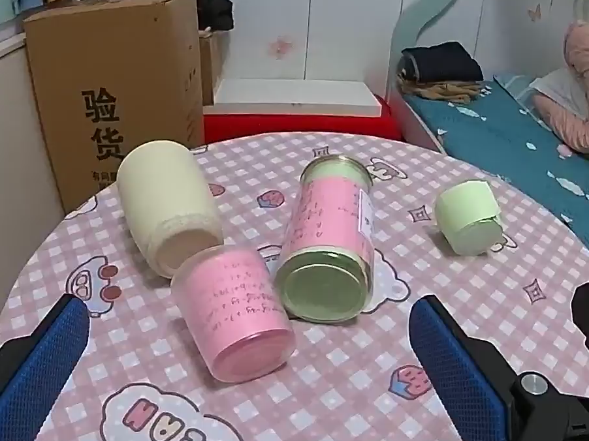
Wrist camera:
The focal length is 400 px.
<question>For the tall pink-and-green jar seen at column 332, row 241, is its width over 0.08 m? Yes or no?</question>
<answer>no</answer>
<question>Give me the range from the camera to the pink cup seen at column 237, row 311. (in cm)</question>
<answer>21.9 cm</answer>
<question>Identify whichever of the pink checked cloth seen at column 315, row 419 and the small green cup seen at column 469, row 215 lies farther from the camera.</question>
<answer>the small green cup</answer>
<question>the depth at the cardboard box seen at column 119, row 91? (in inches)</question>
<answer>39.8 in</answer>
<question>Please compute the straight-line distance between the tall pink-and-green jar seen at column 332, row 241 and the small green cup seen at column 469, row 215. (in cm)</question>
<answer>14.2 cm</answer>
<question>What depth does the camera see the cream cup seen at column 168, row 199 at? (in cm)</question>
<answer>29.4 cm</answer>
